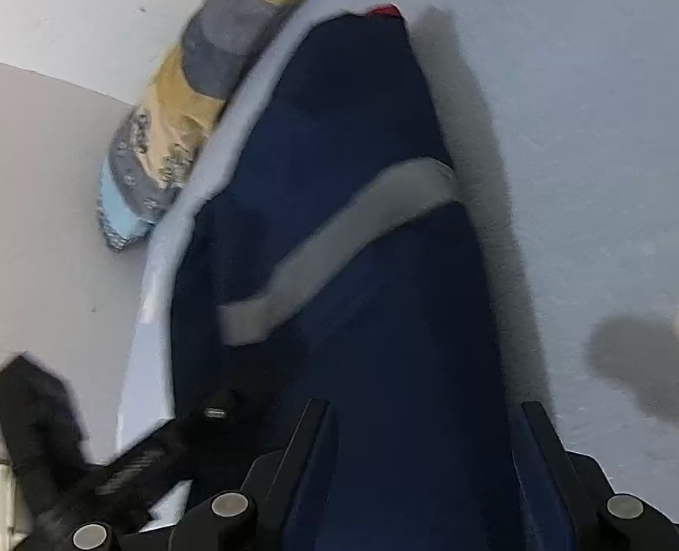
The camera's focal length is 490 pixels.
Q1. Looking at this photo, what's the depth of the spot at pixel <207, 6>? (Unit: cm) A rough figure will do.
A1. About 65 cm.

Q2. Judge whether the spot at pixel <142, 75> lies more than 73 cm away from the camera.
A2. yes

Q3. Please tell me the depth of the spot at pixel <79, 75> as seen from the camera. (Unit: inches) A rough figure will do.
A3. 51 in, roughly.

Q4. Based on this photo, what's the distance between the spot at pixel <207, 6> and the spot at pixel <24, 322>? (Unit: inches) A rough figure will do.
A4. Close to 33 in.

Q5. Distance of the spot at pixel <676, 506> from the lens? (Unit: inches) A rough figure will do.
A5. Looks like 4 in.

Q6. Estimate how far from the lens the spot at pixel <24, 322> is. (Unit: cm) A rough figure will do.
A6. Close to 100 cm.

